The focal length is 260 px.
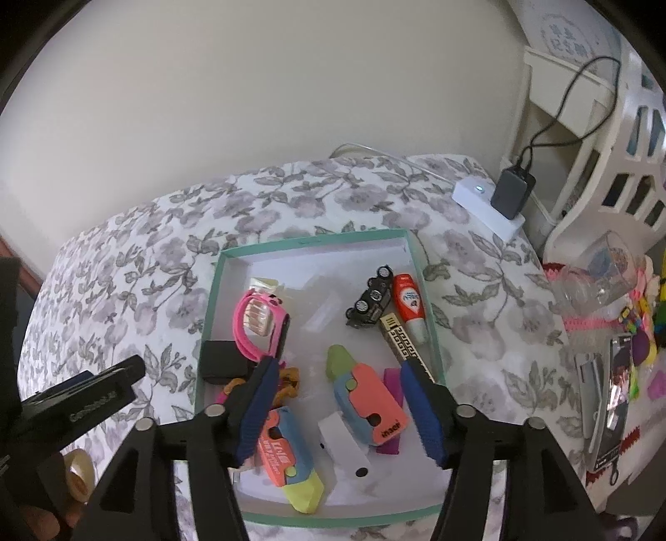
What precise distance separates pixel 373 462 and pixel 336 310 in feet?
0.513

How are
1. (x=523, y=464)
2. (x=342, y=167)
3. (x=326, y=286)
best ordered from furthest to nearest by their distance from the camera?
(x=342, y=167), (x=326, y=286), (x=523, y=464)

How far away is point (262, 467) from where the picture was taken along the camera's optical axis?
0.628 feet

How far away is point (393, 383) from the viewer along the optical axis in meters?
0.214

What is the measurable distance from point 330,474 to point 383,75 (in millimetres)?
552

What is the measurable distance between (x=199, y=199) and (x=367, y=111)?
0.354 meters

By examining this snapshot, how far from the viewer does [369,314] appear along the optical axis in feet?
0.762

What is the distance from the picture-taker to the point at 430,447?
0.071 meters

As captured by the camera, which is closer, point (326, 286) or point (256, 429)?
point (256, 429)

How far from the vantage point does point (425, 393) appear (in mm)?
84

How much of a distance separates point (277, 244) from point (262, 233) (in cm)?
6.0

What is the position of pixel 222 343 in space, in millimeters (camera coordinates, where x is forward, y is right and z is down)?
(230, -112, 50)

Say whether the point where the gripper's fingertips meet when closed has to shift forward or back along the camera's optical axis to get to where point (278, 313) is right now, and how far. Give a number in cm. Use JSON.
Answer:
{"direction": "forward", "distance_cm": 8.1}

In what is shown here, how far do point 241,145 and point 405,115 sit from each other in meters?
0.318

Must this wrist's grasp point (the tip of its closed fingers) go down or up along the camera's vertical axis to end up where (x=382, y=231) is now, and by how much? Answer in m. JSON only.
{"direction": "up", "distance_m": 0.107}

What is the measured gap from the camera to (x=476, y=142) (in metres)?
0.405

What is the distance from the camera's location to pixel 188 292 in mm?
305

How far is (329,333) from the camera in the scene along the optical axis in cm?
25.5

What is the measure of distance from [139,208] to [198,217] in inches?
9.73

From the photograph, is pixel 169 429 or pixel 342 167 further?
pixel 342 167

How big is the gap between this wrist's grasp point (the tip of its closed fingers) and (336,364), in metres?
0.103

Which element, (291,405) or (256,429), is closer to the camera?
(256,429)

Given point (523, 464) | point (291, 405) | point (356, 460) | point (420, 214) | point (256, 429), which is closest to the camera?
point (523, 464)

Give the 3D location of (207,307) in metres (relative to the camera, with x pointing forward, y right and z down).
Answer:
(0.255, -0.142, 0.017)

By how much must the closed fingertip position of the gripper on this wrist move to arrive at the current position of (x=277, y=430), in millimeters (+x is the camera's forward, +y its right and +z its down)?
(56, -50, 77)

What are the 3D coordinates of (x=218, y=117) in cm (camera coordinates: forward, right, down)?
(36.0, -22.3, -32.8)

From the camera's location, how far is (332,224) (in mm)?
338
